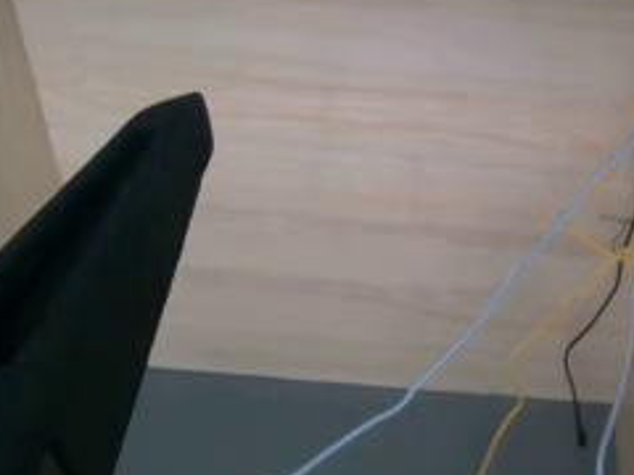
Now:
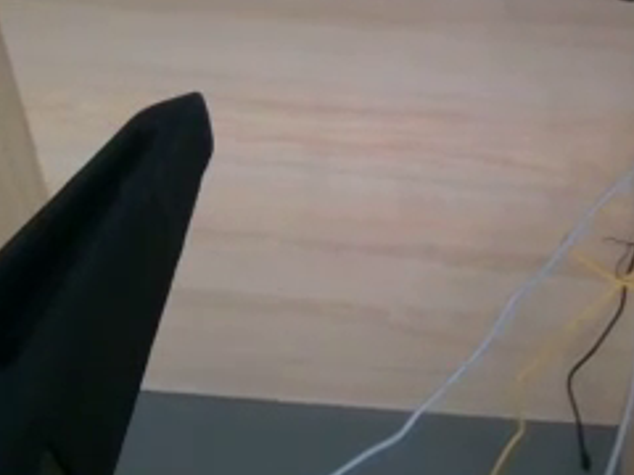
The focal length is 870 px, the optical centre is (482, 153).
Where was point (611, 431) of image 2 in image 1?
[606, 406]
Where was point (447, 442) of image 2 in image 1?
[446, 416]
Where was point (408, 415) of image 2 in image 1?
[406, 391]
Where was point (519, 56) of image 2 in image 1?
[518, 35]
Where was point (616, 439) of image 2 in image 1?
[611, 413]
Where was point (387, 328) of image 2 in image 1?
[388, 305]
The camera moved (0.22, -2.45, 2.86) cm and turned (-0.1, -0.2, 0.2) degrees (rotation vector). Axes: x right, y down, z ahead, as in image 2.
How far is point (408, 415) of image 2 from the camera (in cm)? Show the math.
Same point in image 1: (406, 391)
Lens distortion: small
With the camera's turn undone = (406, 391) rotated by (0.1, 0.2, -0.2) degrees = (410, 390)
Shift in y = 390 - 415 = -25 px
Pixels from centre = 390 - 153 = 237 px
Depth = (focal length · move down - pixels from centre · move ahead) / shift = (870 · (-2.45) - 237 · 2.86) / (-25) = (-2131.5 - 677.82) / (-25) = -2809.32 / (-25) = 112.4 cm
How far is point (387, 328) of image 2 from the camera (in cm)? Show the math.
Same point in image 1: (388, 305)
Lens distortion: small
With the camera's turn undone = (388, 305) rotated by (0.1, 0.2, -0.2) degrees = (392, 304)
Shift in y = 304 - 328 = -24 px
Pixels from centre = 304 - 153 = 151 px
Depth = (focal length · move down - pixels from centre · move ahead) / shift = (870 · (-2.45) - 151 · 2.86) / (-24) = (-2131.5 - 431.86) / (-24) = -2563.36 / (-24) = 106.8 cm
